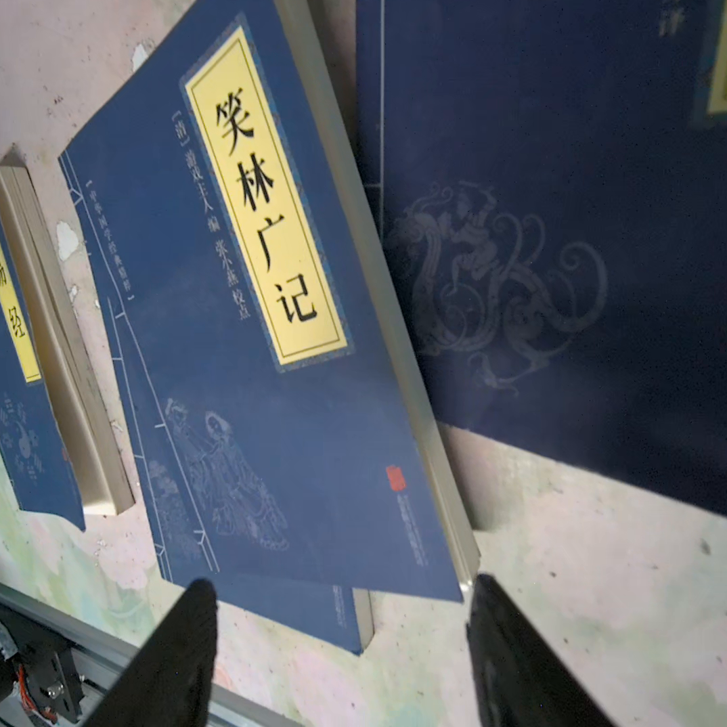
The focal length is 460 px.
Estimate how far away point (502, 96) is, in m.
0.114
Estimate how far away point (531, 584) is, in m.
0.152
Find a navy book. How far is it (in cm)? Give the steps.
Position in the image: (290, 457)
Opposite edges: (158, 46), (335, 614)
Size in the image = √((335 - 158)² + (614 - 46)²) = 595 px
Actual size ≈ 20.8 cm
Depth = focal length × actual size / size in the image = 460 × 20.8 / 595 = 16.1 cm
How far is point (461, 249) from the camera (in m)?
0.132
